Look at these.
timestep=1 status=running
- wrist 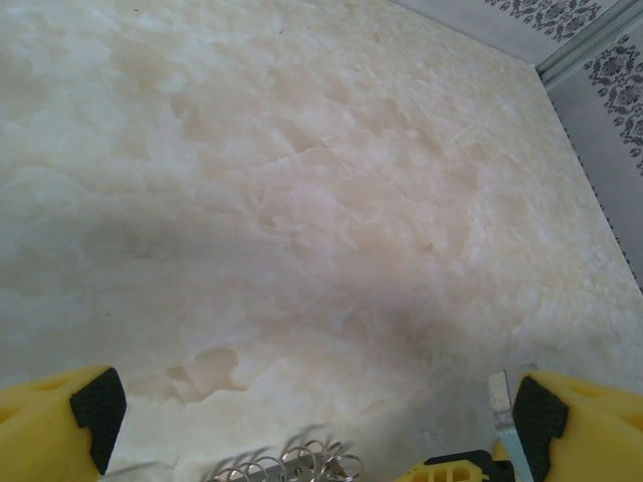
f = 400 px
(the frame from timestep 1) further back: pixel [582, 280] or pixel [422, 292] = Pixel [582, 280]
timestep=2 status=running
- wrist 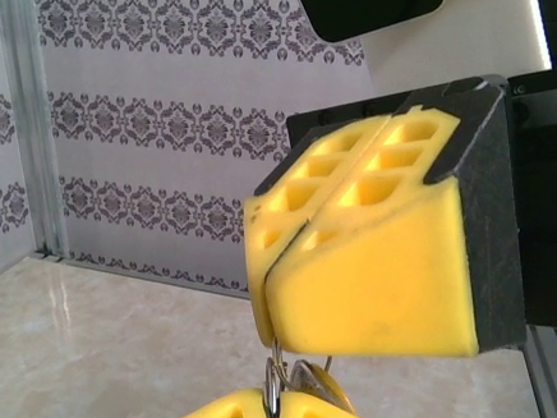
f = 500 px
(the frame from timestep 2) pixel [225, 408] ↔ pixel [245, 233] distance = 3.7 cm
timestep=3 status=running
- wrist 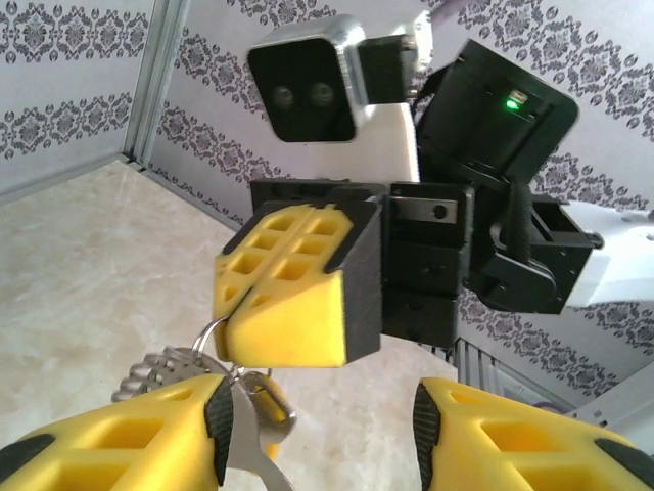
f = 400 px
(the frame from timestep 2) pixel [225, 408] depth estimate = 8.1 cm
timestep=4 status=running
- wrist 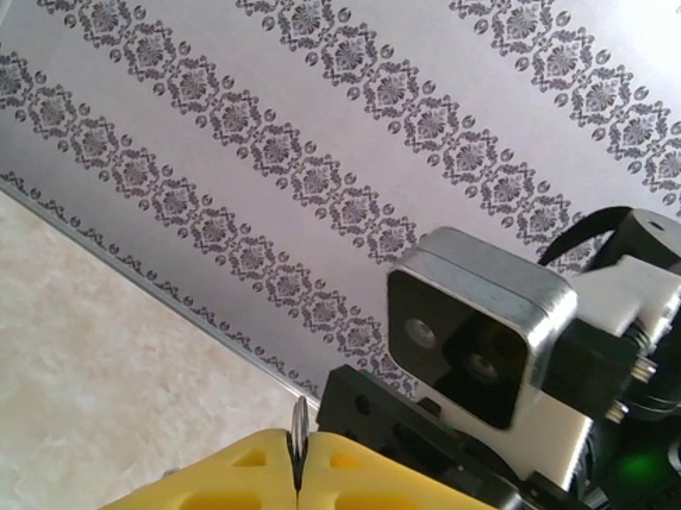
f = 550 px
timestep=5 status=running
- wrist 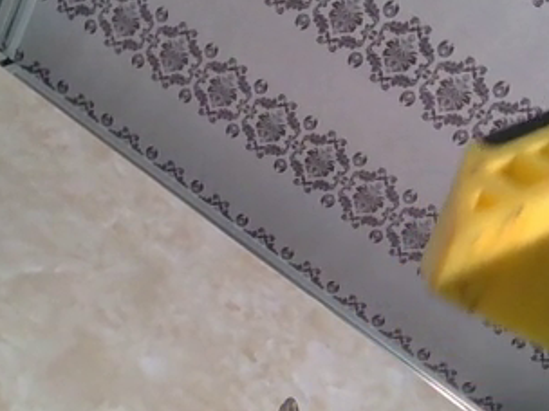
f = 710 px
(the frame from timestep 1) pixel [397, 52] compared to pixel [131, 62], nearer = Pixel [131, 62]
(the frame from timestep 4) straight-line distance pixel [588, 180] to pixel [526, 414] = 55.5 cm
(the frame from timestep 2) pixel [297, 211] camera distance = 10.4 cm
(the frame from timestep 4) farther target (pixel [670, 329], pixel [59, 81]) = Pixel [59, 81]
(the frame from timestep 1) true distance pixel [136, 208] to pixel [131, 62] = 11.5 cm
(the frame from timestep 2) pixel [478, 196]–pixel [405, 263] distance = 2.1 cm
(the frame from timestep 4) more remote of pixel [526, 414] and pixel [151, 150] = Pixel [151, 150]
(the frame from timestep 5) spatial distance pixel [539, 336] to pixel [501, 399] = 62.0 cm
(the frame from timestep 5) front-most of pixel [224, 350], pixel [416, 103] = Pixel [224, 350]
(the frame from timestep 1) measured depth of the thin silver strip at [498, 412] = 16.3 cm
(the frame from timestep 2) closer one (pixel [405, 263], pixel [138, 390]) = Pixel [405, 263]
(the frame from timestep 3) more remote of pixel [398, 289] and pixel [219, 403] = Pixel [398, 289]
